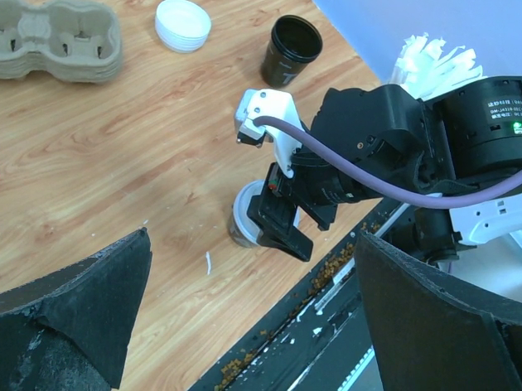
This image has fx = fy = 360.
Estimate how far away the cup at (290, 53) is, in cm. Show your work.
True span ≈ 8.0 cm
Edge pixels: (267, 46), (313, 60)
Apparent span = √((313 − 267)² + (60 − 46)²) = 48 px
Distance from the camera = focal length × true span / apparent span = 360 × 8.0 / 48 = 60.0 cm
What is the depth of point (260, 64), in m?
0.679
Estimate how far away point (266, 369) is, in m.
0.499
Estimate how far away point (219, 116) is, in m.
0.610
